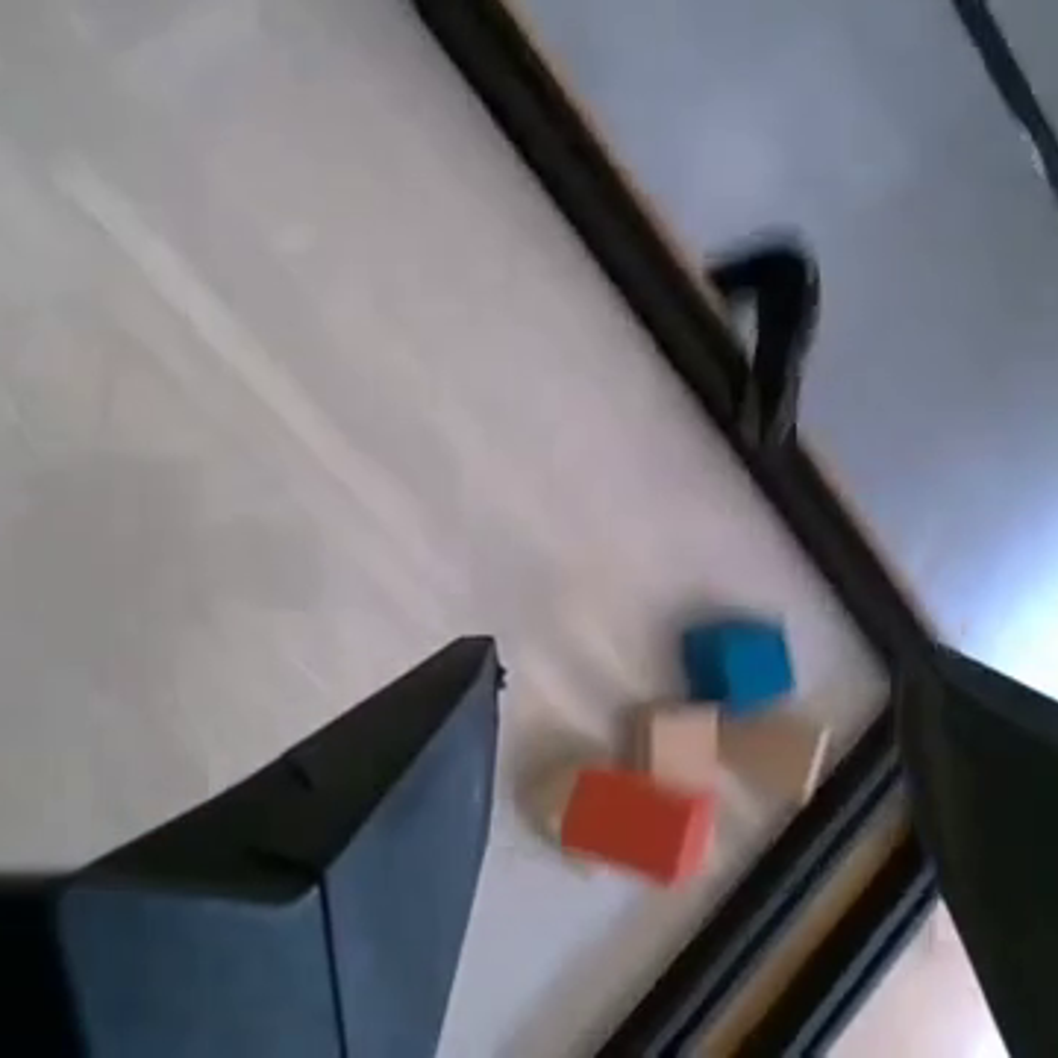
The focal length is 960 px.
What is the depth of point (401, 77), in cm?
33.3
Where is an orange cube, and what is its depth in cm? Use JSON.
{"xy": [639, 824], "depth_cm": 34.1}
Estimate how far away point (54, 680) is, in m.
0.294
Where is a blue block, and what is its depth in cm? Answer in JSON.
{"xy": [736, 650], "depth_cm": 37.6}
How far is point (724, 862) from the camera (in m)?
0.400
